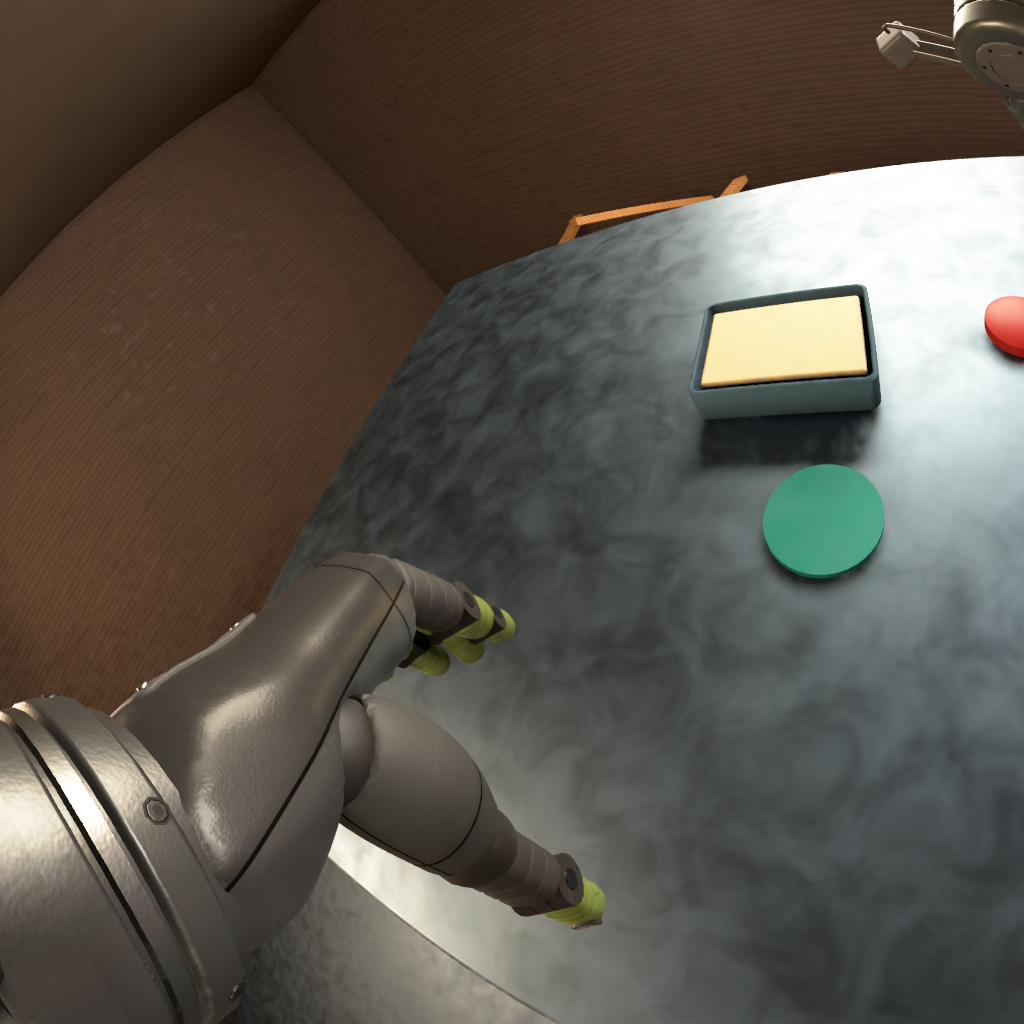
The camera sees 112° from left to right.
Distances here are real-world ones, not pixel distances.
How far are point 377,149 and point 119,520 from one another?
82.04 inches

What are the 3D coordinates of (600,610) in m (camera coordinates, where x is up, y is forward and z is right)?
(-0.084, 0.439, 0.076)

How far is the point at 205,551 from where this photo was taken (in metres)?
1.95

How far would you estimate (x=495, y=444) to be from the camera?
664 mm

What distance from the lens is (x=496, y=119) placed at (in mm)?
1819

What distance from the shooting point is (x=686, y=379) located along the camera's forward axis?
53.0 cm

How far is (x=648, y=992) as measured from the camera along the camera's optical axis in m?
0.23

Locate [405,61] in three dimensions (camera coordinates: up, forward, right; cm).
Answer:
(193.8, 163.9, -45.8)

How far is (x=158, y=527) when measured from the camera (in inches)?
70.47

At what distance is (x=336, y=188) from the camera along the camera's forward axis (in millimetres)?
2325

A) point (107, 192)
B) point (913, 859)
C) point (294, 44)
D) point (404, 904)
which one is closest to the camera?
point (913, 859)

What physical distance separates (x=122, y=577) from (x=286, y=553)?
2.537ft

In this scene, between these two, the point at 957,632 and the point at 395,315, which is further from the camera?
the point at 395,315

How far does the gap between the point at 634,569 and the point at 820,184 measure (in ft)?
2.17

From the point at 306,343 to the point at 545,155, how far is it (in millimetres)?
1402

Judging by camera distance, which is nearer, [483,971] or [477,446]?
[483,971]

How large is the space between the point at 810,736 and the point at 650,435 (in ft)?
1.08

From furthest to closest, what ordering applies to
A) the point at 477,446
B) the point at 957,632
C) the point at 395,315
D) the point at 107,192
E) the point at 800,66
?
the point at 395,315
the point at 107,192
the point at 800,66
the point at 477,446
the point at 957,632

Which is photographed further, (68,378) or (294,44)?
(294,44)

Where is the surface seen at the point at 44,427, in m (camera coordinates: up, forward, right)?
(0.318, 1.405, -1.762)

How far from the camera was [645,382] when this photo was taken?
22.27 inches

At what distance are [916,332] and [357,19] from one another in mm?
2451

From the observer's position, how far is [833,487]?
1.184 feet
